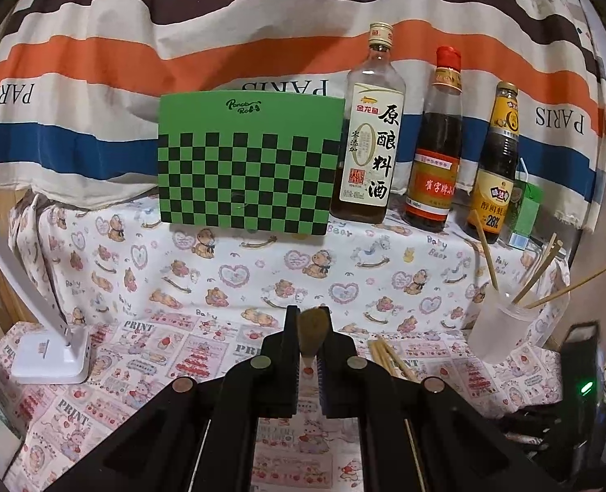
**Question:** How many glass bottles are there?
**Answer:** Three

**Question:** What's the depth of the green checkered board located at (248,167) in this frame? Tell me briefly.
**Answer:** About 21.7 cm.

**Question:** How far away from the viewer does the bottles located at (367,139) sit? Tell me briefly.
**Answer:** About 25.6 cm.

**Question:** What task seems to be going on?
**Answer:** Putting wooden utensils into a cup

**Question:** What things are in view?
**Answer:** Bottles, a checkered box, a cup, wooden sticks, patterned cloths

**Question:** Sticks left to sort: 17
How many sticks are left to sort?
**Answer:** There are 17 sticks left to sort.

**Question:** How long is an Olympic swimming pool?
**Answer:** 50 metres

